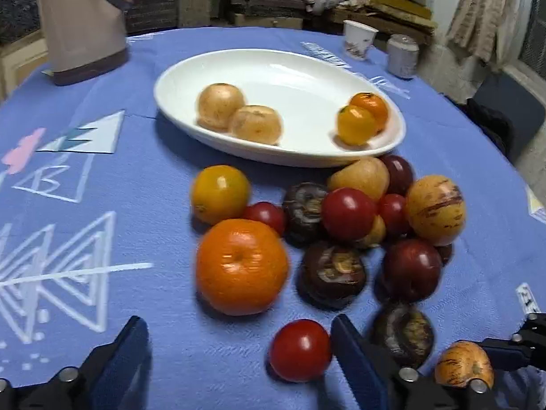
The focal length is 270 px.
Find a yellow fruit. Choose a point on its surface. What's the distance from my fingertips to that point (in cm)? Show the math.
Where the fingertips would meet: at (239, 316), depth: about 13.1 cm
Yellow fruit: at (220, 188), depth: about 15.4 cm
Ahead = object depth - fingertip depth = 15.4 - 13.1 = 2.3 cm
Right of the fingertips: about -1.1 cm
Down from the fingertips: about -6.7 cm
Straight-line distance = sqrt(ahead^2 + right^2 + down^2) = sqrt(2.3^2 + (-1.1)^2 + (-6.7)^2) = 7.2 cm
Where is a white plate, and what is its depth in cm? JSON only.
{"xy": [304, 88], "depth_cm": 30.0}
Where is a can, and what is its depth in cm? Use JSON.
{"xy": [402, 50], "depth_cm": 36.5}
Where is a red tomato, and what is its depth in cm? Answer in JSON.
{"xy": [301, 353], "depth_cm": 10.9}
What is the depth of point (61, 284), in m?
0.147
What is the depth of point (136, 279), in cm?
15.3
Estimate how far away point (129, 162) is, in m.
0.215
